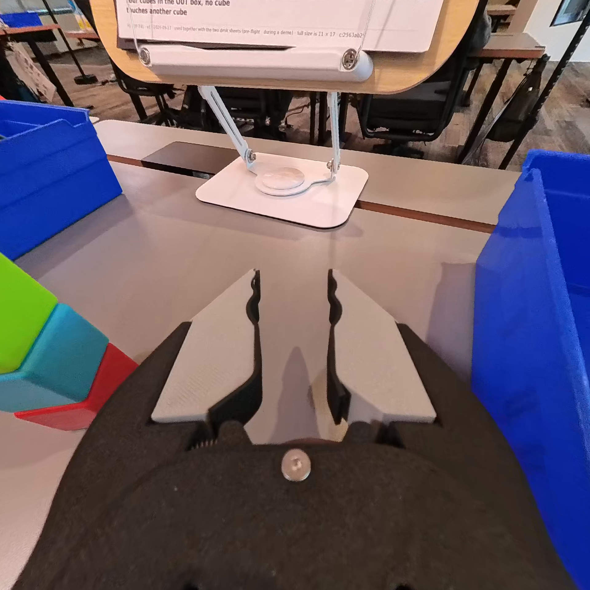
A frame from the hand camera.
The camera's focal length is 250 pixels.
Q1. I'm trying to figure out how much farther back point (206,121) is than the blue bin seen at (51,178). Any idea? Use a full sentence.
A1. Seen from the camera, point (206,121) lies further off than the blue bin seen at (51,178) by about 82.6 inches.

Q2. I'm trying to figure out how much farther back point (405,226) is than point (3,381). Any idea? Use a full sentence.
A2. Seen from the camera, point (405,226) lies further off than point (3,381) by about 7.6 inches.

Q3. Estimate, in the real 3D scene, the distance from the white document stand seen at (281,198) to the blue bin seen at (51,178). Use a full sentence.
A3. The straight-line distance between the white document stand seen at (281,198) and the blue bin seen at (51,178) is 10.6 inches.

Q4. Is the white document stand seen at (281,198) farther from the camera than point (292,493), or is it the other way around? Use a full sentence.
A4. Of the white document stand seen at (281,198) and point (292,493), the one with the larger depth is the white document stand seen at (281,198).

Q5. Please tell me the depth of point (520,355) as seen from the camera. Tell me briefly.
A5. Point (520,355) sits 4.8 inches from the camera.

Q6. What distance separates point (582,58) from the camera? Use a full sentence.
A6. Seen from the camera, point (582,58) lies at a depth of 160.0 inches.

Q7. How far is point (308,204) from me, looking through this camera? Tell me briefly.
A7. Measured from the camera, point (308,204) is 13.1 inches away.

